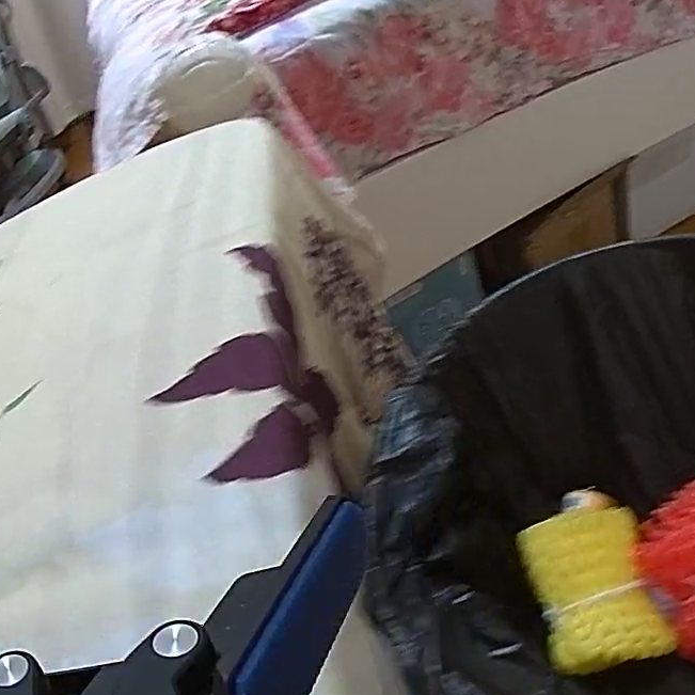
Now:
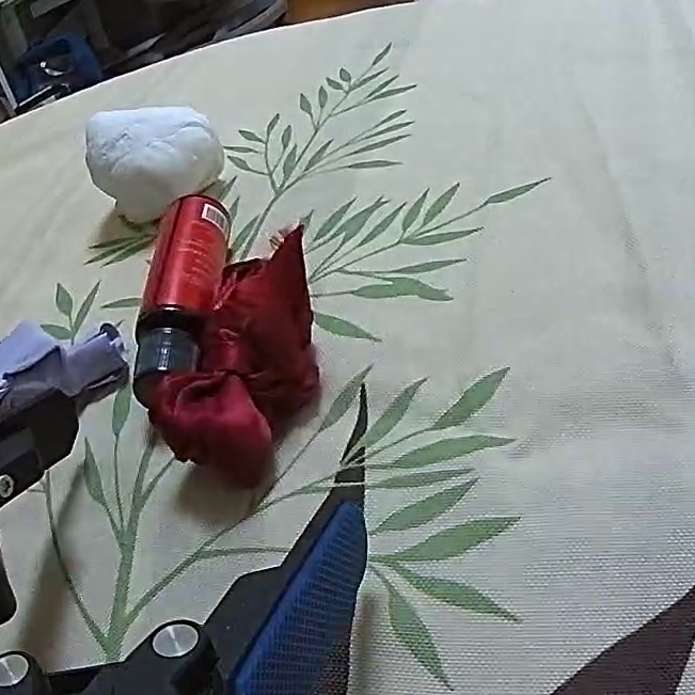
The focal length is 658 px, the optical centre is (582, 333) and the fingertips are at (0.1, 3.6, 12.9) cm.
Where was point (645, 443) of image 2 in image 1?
[46, 592]
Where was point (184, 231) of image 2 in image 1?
out of view
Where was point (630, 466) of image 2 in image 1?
[36, 610]
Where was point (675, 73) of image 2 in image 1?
[162, 236]
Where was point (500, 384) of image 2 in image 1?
out of view
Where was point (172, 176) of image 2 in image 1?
out of view
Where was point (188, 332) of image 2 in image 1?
out of view
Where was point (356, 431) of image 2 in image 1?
out of view
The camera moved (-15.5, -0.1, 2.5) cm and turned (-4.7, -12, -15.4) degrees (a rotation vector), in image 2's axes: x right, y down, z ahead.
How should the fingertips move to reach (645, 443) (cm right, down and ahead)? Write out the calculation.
Same point in image 1: (46, 592)
Lens distortion: too large to triangulate
Estimated depth: about 14.5 cm
Right of the camera = (x - centre x) * depth / focal length = (645 - 582) * 14.5 / 658 = 1.4 cm
Down from the camera = (y - centre y) * depth / focal length = (443 - 333) * 14.5 / 658 = 2.4 cm
From the fingertips = (right, down, depth) - fingertips = (1.4, 2.4, 14.5) - (0.1, 3.6, 12.9) = (1.3, -1.2, 1.6) cm
Between the fingers? no
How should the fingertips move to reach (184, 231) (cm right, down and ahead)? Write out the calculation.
Same point in image 1: out of view, so can't triangulate
Estimated depth: about 16.7 cm
Right of the camera: about -11.8 cm
Down from the camera: about -3.0 cm
From the fingertips = (right, down, depth) - fingertips = (-11.8, -3.0, 16.7) - (0.1, 3.6, 12.9) = (-11.9, -6.6, 3.8) cm
Between the fingers? no
